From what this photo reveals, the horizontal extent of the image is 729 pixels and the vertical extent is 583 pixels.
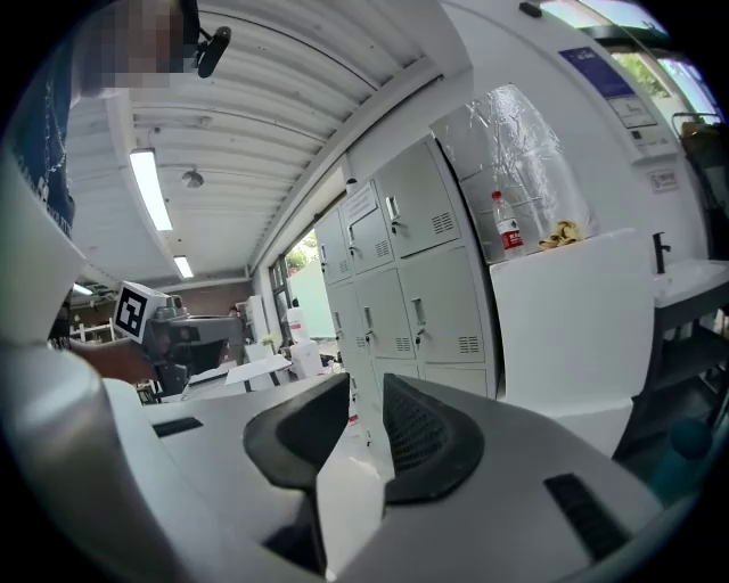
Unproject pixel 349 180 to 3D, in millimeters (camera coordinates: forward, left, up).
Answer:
(910, 105, 649)

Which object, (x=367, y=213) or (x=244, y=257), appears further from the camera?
(x=244, y=257)

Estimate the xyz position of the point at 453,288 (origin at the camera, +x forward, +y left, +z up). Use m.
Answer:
(0.579, -0.312, 0.007)

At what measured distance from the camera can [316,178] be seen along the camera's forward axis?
67.66 inches

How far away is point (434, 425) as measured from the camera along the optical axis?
62 millimetres

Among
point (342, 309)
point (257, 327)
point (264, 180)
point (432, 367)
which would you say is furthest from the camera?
point (257, 327)

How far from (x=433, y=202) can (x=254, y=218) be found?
9.572 feet

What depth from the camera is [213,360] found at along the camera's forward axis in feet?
0.687

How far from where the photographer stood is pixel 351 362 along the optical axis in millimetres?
1064

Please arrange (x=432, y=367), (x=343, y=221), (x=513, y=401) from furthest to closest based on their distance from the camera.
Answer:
(x=343, y=221) → (x=432, y=367) → (x=513, y=401)

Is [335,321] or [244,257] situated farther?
[244,257]

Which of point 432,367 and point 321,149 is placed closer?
point 432,367

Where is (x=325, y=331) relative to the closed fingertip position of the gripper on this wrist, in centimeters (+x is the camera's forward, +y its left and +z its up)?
(263.2, 67.7, -62.6)

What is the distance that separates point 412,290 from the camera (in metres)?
0.699

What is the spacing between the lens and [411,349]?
73.5cm

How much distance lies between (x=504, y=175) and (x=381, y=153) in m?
1.102

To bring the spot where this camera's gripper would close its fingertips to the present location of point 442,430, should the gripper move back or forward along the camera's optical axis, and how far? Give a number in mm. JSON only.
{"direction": "back", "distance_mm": 50}

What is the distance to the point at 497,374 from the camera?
20.03 inches

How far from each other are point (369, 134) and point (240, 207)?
6.645ft

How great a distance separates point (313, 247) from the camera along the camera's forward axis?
8.602ft

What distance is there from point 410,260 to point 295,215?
219.4 centimetres

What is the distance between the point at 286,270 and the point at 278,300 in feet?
3.039

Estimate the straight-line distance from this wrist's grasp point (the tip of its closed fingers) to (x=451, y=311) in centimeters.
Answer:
58.2

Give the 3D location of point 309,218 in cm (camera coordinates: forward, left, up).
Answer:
(240.5, 86.7, 109.2)

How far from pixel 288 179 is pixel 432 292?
7.400 feet

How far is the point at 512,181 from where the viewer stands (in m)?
0.435

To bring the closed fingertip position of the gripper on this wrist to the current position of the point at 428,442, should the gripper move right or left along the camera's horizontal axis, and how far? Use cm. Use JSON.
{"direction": "right", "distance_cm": 3.6}
